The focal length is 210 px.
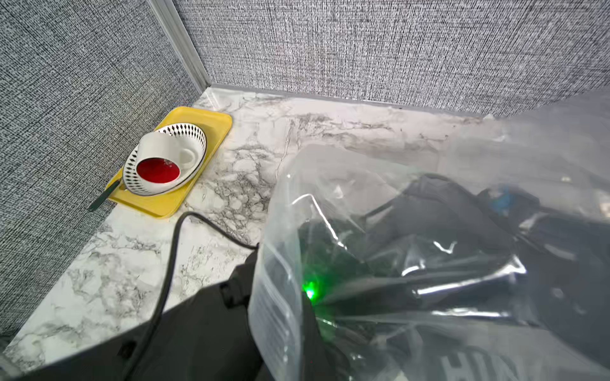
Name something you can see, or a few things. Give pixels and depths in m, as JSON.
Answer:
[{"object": "yellow tray", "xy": [216, 132], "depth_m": 0.596}, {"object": "white cup", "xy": [158, 148], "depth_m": 0.471}, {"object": "dark handle", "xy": [102, 197], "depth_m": 0.506}, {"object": "saucer", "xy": [179, 128], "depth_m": 0.577}]

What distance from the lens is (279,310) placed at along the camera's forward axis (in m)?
0.075

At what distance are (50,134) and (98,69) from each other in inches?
6.80

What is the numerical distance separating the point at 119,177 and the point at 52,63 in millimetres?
246

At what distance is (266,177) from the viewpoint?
50.2cm

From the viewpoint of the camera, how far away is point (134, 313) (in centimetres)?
38.4

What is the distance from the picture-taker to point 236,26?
1.919ft

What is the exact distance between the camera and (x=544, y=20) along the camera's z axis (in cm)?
36.7

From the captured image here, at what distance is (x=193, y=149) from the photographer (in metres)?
0.556

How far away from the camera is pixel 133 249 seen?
1.477ft

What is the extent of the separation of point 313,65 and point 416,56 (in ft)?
0.826

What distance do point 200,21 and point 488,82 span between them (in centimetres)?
74.5

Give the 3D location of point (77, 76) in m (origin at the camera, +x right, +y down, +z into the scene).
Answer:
(-0.486, -0.224, 0.471)

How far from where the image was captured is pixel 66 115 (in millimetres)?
466

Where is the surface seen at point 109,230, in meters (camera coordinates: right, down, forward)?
(-0.426, 0.095, 0.484)

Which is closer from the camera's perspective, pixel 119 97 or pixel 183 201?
pixel 183 201

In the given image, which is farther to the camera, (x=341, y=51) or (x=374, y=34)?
(x=341, y=51)

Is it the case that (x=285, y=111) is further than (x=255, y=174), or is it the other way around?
(x=285, y=111)
